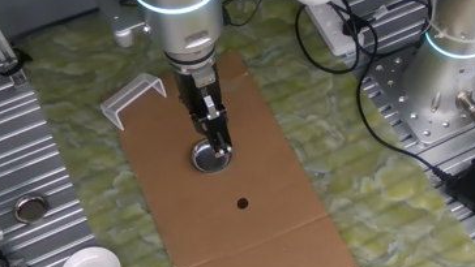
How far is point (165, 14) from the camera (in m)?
0.709
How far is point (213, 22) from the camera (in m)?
0.737
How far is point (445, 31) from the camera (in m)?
1.058
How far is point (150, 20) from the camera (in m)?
0.718
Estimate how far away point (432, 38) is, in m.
1.099
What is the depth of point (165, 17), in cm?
71.1
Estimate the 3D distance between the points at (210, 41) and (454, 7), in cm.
46.2
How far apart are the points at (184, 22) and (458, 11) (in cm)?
50.8
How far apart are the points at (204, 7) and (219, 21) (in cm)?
4.9
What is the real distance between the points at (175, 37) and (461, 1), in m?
0.505
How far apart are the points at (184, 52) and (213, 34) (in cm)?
4.3
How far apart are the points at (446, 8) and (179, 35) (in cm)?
50.7
